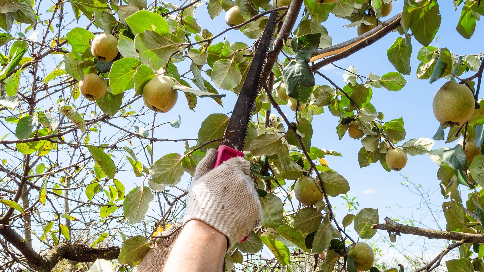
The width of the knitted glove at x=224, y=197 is 0.124 meters.
